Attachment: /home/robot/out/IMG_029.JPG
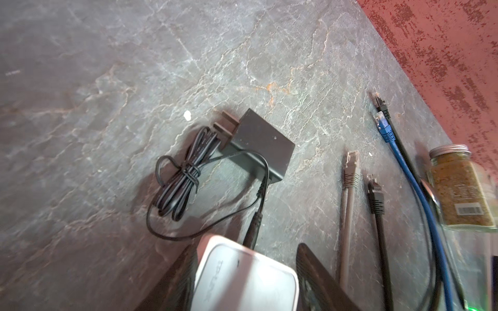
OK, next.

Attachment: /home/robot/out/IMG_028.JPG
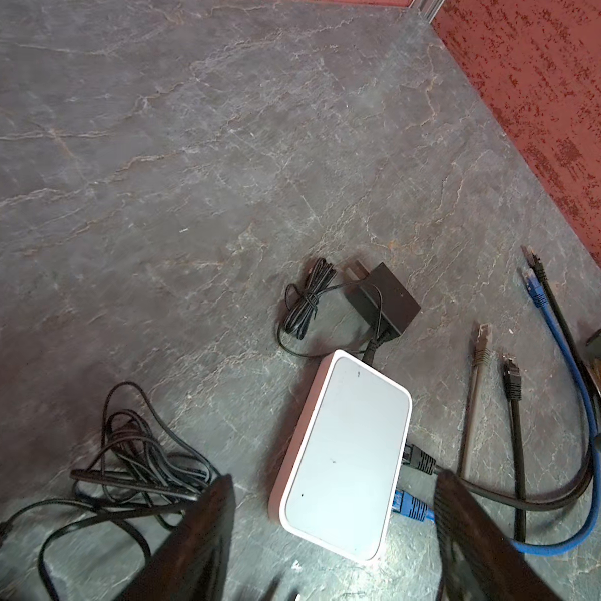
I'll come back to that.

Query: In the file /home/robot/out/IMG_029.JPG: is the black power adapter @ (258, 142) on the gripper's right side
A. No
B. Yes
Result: B
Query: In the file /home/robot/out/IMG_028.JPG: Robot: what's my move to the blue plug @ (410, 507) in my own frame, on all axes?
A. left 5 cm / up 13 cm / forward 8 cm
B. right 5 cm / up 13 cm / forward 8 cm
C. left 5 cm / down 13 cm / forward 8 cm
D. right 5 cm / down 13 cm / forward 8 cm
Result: D
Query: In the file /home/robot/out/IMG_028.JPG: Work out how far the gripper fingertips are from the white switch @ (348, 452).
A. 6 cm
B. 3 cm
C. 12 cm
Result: C
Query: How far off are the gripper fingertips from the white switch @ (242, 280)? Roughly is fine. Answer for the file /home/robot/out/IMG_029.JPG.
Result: 1 cm.
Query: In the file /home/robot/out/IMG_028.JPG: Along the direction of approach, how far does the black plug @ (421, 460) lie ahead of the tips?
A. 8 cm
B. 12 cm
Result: B
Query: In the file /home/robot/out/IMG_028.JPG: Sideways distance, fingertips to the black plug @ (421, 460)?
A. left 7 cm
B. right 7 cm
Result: B
